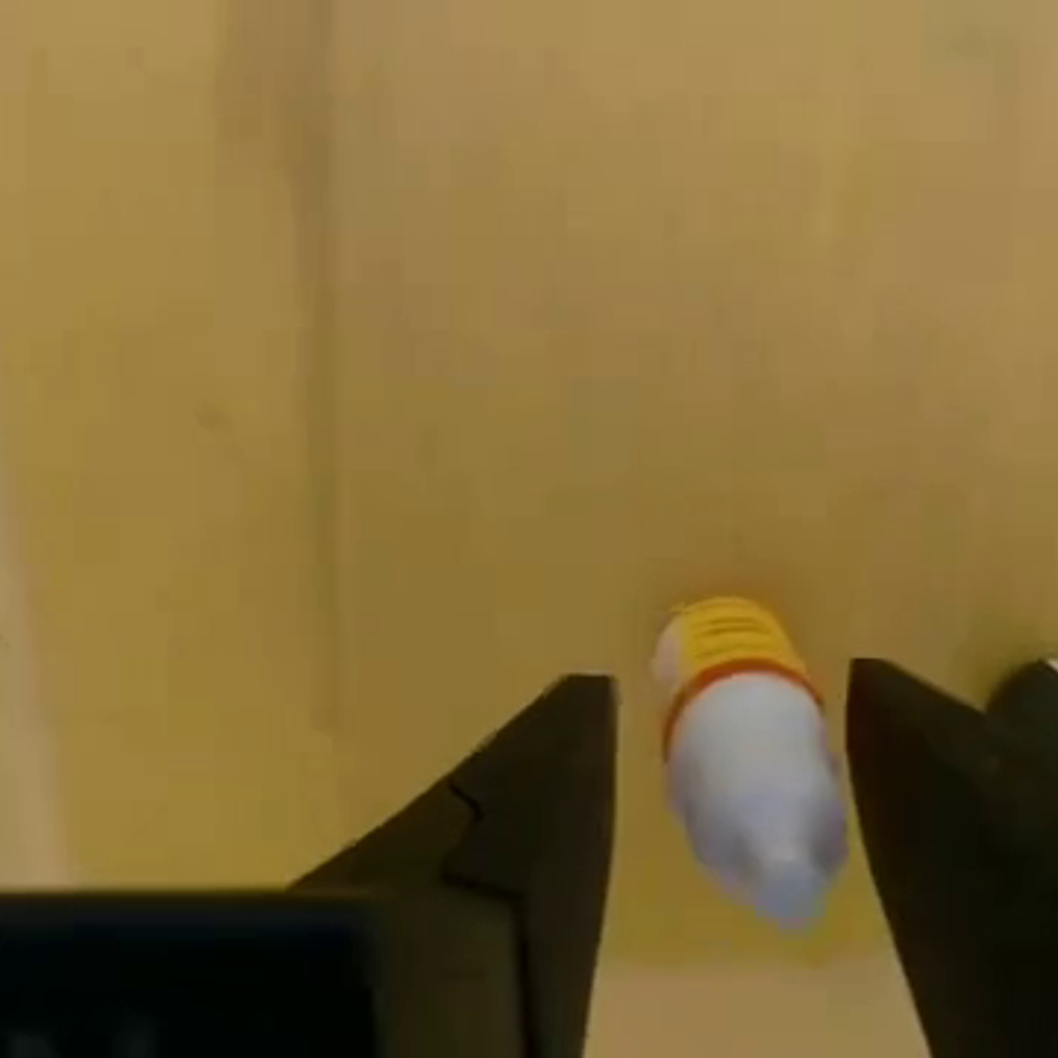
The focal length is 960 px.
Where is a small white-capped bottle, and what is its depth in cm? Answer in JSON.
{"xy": [750, 768], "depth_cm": 9.1}
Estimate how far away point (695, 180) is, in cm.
10.7
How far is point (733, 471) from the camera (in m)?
0.115
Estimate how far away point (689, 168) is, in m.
0.107
